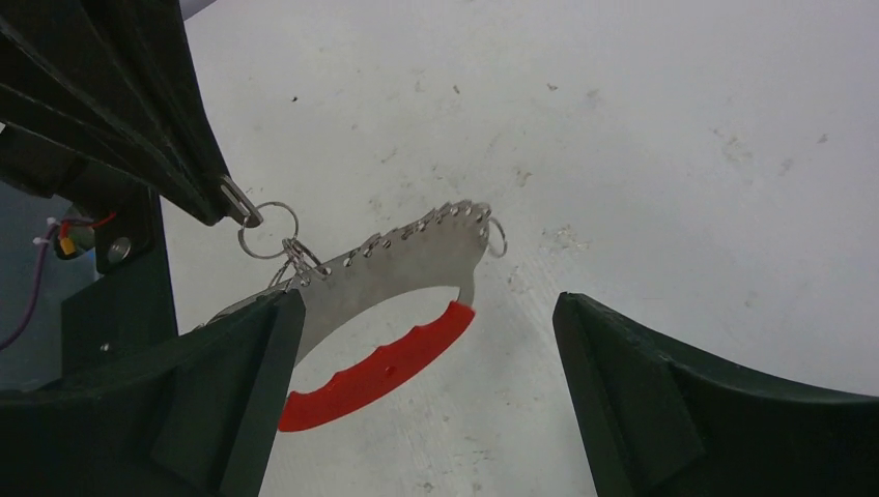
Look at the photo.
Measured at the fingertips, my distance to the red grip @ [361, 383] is 100 millimetres.
